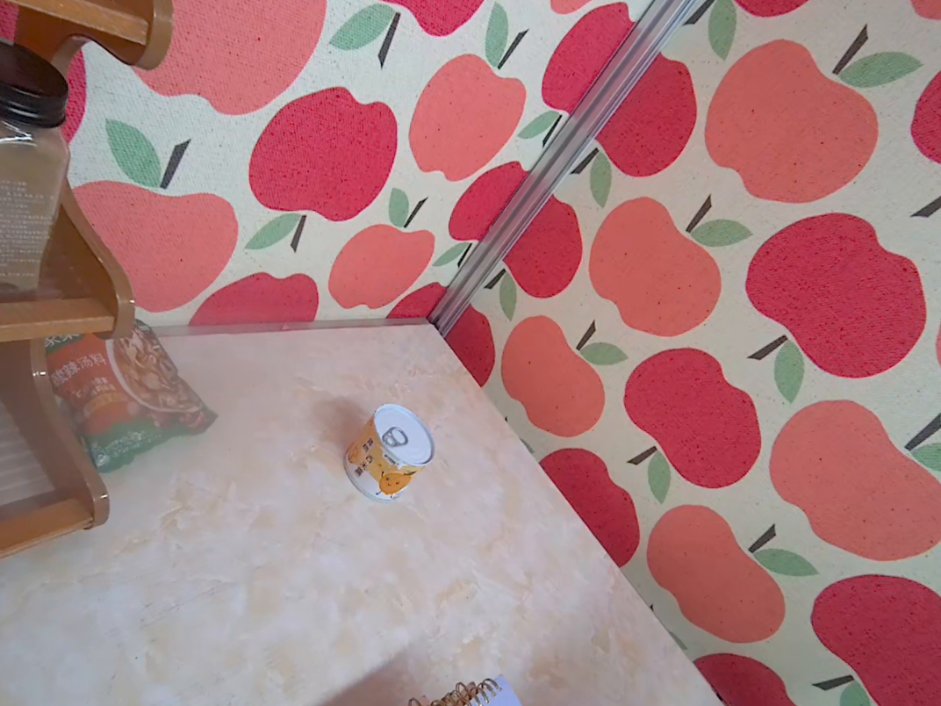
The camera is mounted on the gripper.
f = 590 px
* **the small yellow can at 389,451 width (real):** 9.1 cm
